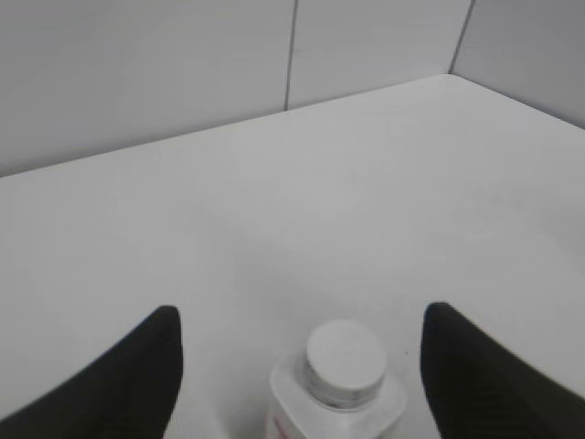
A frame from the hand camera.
(1) Can you tell if the cap at <345, 364> is closer to the camera than the spot at <198, 349>?
Solution: Yep.
(2) depth of the spot at <366, 336>
(in m) Digits only.
Solution: 0.220
(3) Given 0.1 metres, is the spot at <362, 378> nearer the camera than that?
Solution: Nope.
(4) Figure out the depth difference between the spot at <522, 60> and the closer spot at <53, 353>
(in m) Digits only.
Solution: 0.419
(5) Calculate the distance from the spot at <275, 276> to the cap at <345, 364>. (in m) Digits only.
Solution: 0.205
(6) Give me the range from the camera to the spot at <190, 285>. (in m) Digits only.
Solution: 0.394
(7) How far off is the spot at <275, 276> from whoever took this picture in m? Digits only.
Solution: 0.408
